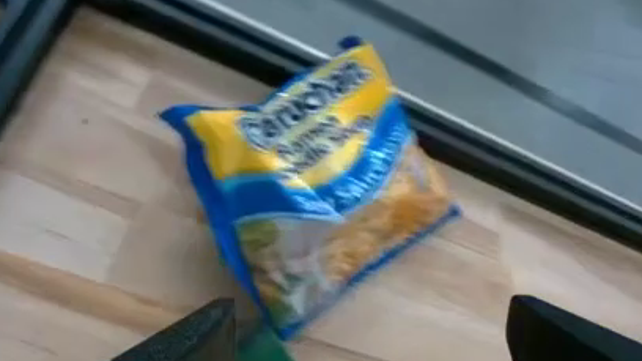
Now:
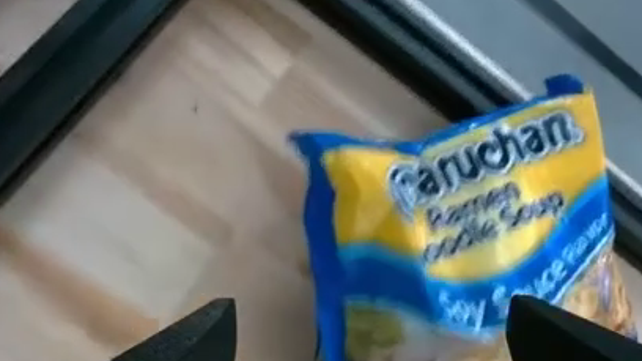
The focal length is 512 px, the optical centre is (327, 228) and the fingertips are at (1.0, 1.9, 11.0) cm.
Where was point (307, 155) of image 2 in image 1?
[175, 124]
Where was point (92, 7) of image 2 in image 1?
out of view
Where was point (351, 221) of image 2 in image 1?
[220, 162]
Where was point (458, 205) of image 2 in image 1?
[297, 138]
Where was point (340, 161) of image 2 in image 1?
[201, 121]
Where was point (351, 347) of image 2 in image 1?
[247, 254]
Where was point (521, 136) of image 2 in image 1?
[330, 84]
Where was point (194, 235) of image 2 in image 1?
[111, 213]
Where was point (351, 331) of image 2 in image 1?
[244, 243]
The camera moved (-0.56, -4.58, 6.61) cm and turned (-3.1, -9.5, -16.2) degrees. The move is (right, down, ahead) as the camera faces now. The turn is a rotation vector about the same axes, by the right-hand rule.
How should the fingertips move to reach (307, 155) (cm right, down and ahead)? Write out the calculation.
Same point in image 1: (175, 124)
Lens distortion: small
With the camera's turn undone = (175, 124) rotated by (3.1, 9.5, 16.2) degrees = (299, 73)
Disparity in y = 73 - 155 = -82 px
Pixels from centre = 73 - 228 = -155 px
Depth = (focal length * move down - pixels from centre * move ahead) / disparity = (512 * (-4.58) - (-155) * 6.61) / (-82) = (-2344.96 - (-1024.55)) / (-82) = -1320.41 / (-82) = 16.1 cm
Right of the camera = (x - centre x) * depth / focal length = (307 - 327) * 16.1 / 512 = -0.6 cm
Down from the camera = (y - centre y) * depth / focal length = (155 - 228) * 16.1 / 512 = -2.3 cm
Offset = (right, down, depth) - fingertips = (-0.6, -2.3, 16.1) - (1.0, 1.9, 11.0) = (-1.6, -4.2, 5.1) cm
Between the fingers? no
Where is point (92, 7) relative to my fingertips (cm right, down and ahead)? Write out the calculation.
Same point in image 1: out of view, so can't triangulate
Depth: about 17.4 cm
Right of the camera = (x - centre x) * depth / focal length = (92 - 327) * 17.4 / 512 = -8.0 cm
Down from the camera = (y - centre y) * depth / focal length = (7 - 228) * 17.4 / 512 = -7.5 cm
Offset = (right, down, depth) - fingertips = (-8.0, -7.5, 17.4) - (1.0, 1.9, 11.0) = (-9.0, -9.4, 6.4) cm
Between the fingers? no
